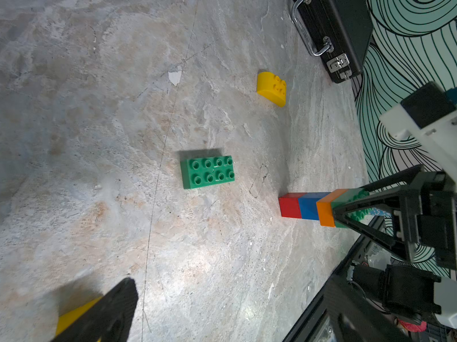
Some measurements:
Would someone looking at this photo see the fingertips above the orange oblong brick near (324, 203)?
no
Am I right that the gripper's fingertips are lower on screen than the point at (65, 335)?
no
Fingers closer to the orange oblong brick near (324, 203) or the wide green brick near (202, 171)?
the wide green brick
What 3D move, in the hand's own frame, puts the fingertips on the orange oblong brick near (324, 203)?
12.7 cm right, then 6.3 cm down, then 15.4 cm forward
